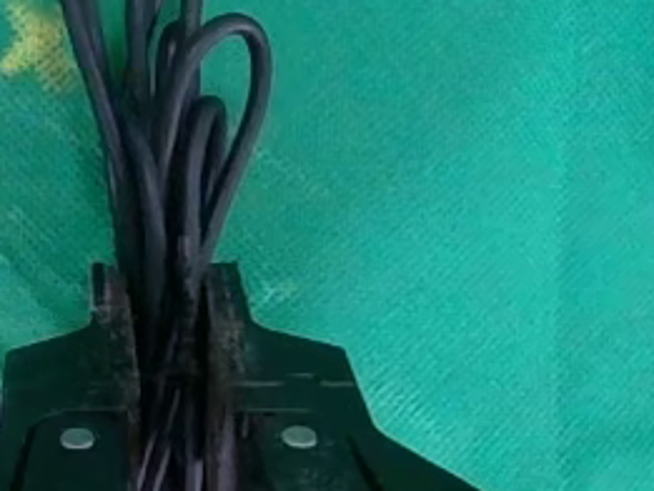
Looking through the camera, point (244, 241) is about 18.3 cm away.
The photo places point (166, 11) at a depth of 17.4 cm.
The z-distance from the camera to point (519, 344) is 20.6 cm.
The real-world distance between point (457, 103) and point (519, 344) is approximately 4.4 cm.
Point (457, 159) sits 19.9 cm from the camera.
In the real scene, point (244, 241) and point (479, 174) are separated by 4.5 cm, point to point.
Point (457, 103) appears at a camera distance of 19.9 cm.
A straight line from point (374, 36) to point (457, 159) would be 2.6 cm long.
